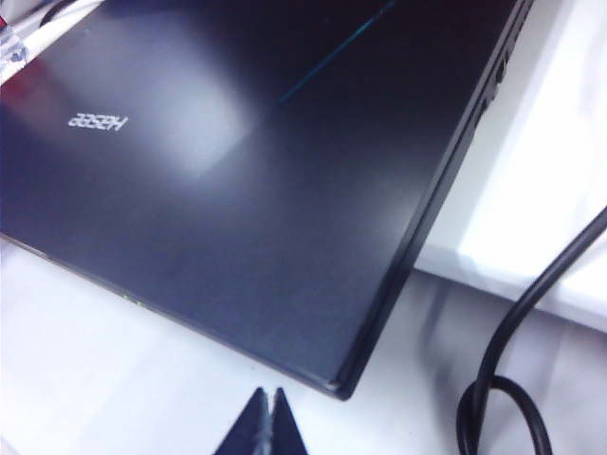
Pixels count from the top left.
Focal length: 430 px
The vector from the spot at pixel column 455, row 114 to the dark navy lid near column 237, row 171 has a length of 8 cm.
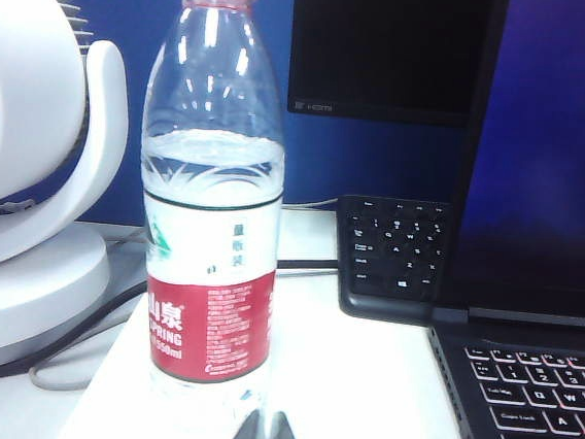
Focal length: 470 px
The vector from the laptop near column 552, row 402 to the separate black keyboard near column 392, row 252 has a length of 16 cm.
